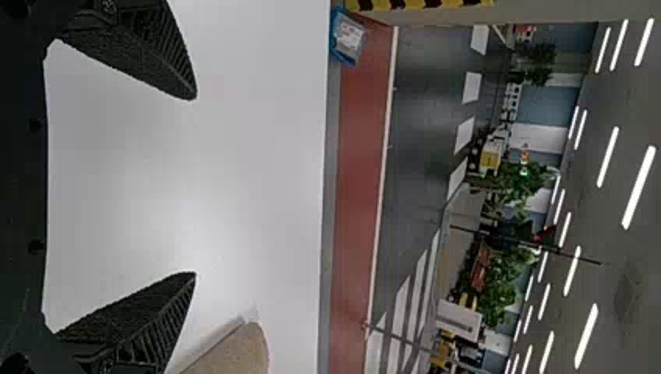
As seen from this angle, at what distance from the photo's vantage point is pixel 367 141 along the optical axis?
2.646 meters

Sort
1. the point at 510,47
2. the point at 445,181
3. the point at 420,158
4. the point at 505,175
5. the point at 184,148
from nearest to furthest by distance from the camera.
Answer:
the point at 184,148 → the point at 420,158 → the point at 445,181 → the point at 505,175 → the point at 510,47

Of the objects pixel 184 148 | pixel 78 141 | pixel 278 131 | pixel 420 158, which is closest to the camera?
pixel 78 141

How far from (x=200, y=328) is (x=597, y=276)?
7.381m

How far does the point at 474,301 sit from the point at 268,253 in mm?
9835

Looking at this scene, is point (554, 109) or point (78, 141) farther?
point (554, 109)

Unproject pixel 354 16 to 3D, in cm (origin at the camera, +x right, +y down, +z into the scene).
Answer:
(15.1, -106.7, 211.6)

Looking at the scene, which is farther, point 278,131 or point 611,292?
point 611,292

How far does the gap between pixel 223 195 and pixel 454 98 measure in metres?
5.725

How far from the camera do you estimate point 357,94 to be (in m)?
2.342

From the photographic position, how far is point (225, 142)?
1.064 ft

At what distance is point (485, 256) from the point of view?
36.658ft

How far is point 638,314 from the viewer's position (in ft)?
13.349

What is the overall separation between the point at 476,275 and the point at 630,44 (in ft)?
22.385

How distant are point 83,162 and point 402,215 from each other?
3961mm

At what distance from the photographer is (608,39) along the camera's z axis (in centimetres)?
913.4

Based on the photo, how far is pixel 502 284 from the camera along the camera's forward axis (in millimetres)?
10314

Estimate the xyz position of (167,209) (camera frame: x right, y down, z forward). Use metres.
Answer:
(-0.140, 0.021, 0.289)

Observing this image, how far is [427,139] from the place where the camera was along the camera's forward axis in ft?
14.479

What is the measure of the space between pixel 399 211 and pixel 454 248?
4.971 m

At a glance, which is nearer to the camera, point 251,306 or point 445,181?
point 251,306

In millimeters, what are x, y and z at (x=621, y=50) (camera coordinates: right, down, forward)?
(6732, -3131, 7751)

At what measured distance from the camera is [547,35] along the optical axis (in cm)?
1205.2
